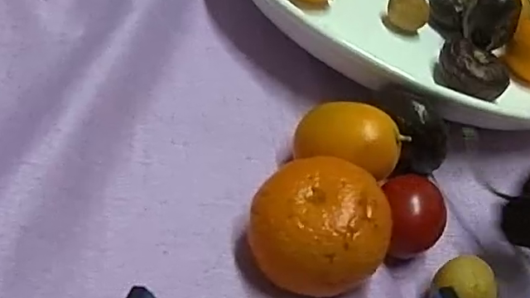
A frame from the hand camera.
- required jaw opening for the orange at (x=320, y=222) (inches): 1.7
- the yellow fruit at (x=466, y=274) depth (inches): 6.4
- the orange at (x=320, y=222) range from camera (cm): 14.6
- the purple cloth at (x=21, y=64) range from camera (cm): 19.4
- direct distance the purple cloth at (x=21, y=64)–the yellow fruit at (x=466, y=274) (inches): 7.7
